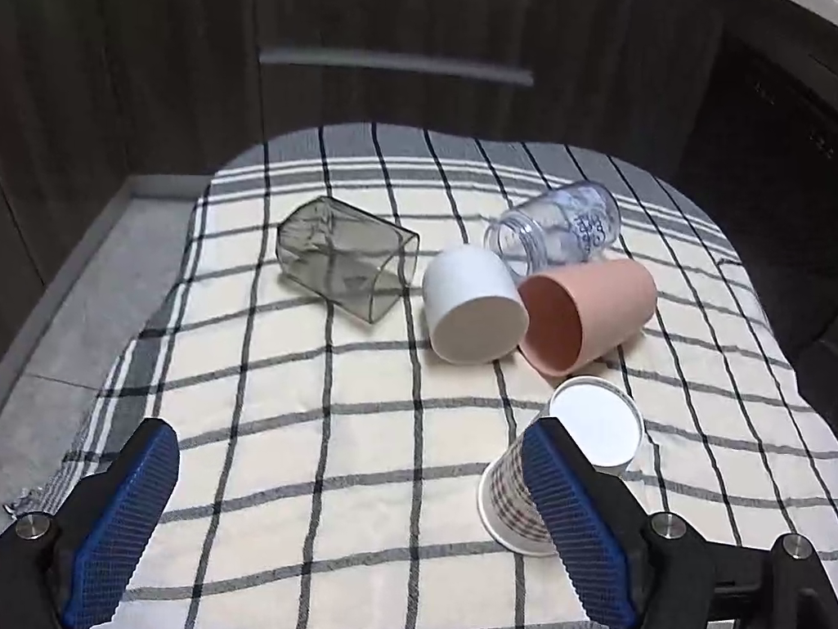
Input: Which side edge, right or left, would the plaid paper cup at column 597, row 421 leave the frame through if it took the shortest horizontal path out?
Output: Right.
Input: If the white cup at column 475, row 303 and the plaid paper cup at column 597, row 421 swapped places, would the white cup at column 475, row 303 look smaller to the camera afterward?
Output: No.
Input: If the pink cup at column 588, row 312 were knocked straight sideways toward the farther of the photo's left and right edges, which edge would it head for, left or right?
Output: Left.
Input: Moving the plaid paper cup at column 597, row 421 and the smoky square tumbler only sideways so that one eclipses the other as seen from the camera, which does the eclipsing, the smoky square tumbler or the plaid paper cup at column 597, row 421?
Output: The plaid paper cup.
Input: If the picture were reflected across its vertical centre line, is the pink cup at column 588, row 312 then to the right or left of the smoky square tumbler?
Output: Left.
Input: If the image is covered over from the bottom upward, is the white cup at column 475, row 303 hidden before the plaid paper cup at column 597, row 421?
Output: No.
